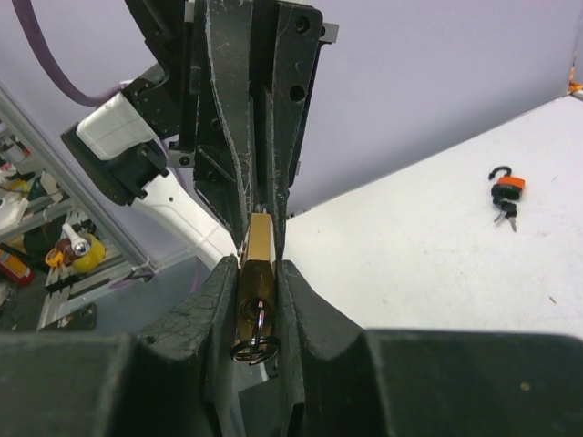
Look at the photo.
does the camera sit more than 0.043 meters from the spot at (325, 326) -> Yes
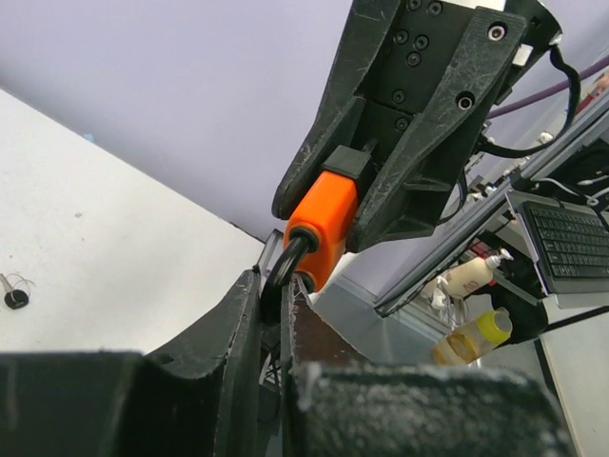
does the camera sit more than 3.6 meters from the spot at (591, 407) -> No
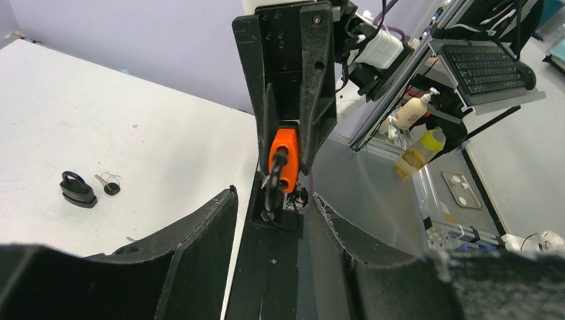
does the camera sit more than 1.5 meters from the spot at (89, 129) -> No
